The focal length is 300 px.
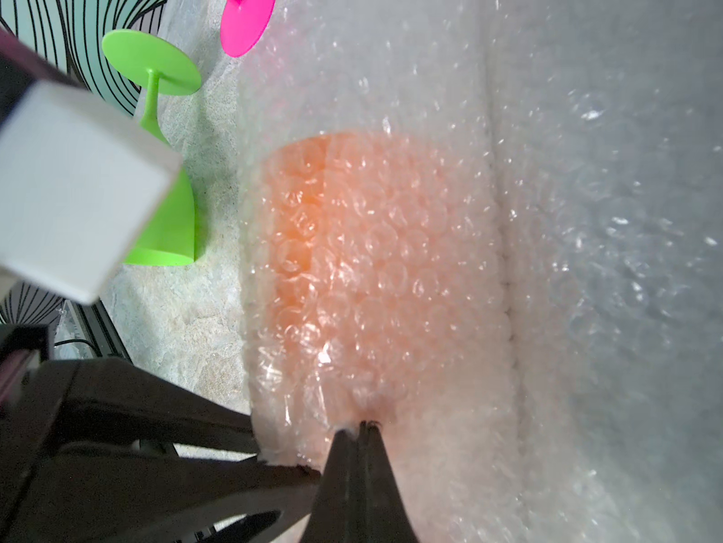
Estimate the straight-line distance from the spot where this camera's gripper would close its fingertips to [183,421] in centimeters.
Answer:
5.6

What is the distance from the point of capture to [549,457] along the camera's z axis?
12.3cm

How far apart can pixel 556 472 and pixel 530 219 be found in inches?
3.68

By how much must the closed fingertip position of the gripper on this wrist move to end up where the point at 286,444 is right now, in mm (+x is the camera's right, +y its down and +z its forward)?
(-23, 5, 8)

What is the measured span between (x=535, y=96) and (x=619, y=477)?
0.463 feet

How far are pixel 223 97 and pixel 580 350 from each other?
0.304 meters

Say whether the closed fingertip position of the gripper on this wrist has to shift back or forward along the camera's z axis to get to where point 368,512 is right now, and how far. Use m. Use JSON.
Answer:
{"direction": "back", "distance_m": 0.033}

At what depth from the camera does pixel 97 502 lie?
0.221ft

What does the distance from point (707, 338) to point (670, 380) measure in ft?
0.055

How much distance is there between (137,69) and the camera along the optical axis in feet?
0.889

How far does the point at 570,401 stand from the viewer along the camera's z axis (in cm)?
12.1

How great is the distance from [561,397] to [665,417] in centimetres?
3.0

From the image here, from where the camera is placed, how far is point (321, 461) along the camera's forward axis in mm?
105

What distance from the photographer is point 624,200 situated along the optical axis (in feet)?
0.382

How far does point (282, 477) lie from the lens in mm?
102

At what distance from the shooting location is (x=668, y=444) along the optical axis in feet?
0.349

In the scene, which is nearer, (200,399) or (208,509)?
(208,509)

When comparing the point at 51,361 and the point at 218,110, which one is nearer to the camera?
the point at 51,361

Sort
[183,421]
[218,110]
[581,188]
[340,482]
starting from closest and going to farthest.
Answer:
[340,482], [183,421], [581,188], [218,110]

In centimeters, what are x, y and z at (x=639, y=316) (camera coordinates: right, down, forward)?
(9.9, 1.5, 11.2)

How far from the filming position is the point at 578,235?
0.123 metres

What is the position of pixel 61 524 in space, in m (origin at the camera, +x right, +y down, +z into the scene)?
(-0.063, 0.049, 0.062)

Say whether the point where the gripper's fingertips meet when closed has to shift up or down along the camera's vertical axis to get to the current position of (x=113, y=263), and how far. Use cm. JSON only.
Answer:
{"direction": "up", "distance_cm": 5.1}

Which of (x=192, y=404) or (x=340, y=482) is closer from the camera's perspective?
(x=340, y=482)

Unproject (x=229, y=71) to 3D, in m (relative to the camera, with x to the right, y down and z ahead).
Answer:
(-0.116, -0.164, 0.262)

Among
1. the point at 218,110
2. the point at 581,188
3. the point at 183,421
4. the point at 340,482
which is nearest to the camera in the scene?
the point at 340,482

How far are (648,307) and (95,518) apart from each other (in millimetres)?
172
